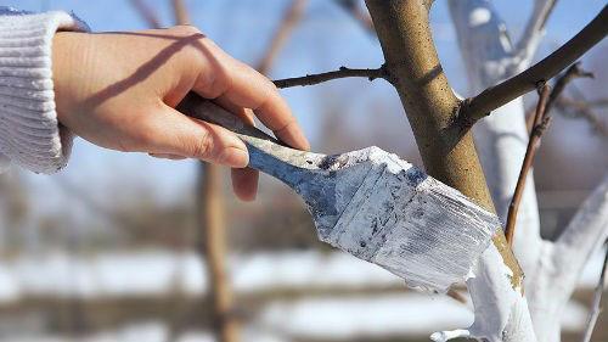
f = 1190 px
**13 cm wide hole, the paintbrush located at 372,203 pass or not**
Yes

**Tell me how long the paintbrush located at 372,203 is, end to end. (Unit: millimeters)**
188

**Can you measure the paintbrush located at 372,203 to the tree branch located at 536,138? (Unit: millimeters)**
191

